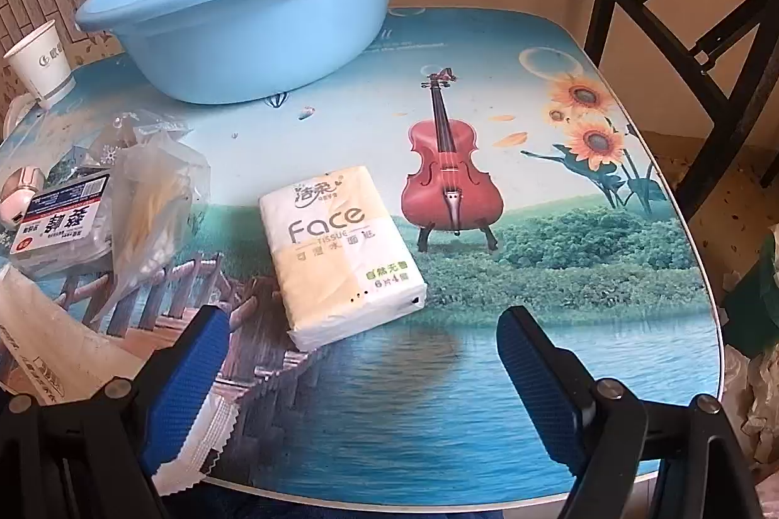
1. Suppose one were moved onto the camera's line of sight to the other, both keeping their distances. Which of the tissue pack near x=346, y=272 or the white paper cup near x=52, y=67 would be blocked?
The white paper cup
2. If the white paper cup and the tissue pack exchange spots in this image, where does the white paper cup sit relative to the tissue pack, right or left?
Right
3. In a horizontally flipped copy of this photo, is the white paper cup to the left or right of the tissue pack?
Right
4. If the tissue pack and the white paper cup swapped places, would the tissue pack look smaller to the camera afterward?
Yes
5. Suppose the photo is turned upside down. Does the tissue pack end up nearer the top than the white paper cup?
Yes
